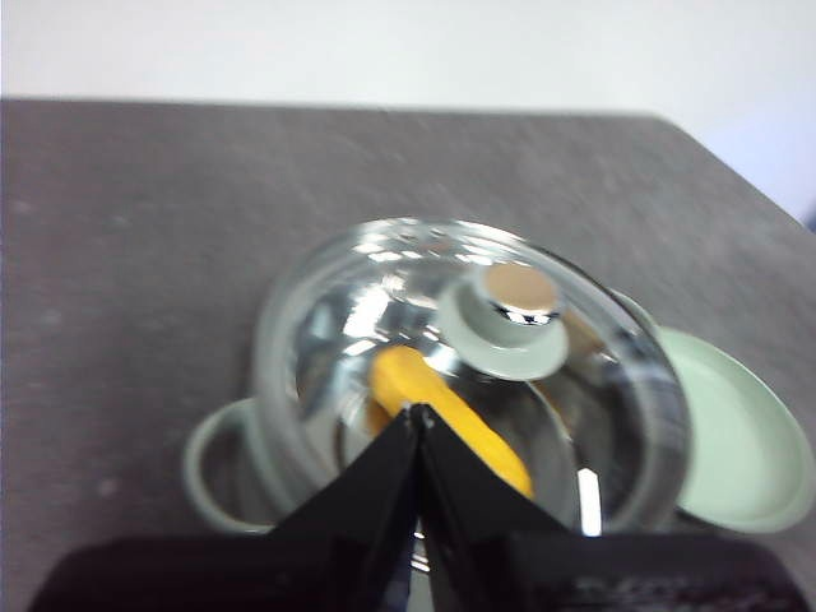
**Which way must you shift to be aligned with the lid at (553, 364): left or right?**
right

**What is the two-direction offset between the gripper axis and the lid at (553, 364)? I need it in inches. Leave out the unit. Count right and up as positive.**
(2.6, -2.1)

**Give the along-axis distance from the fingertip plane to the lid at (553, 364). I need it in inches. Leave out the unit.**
5.5

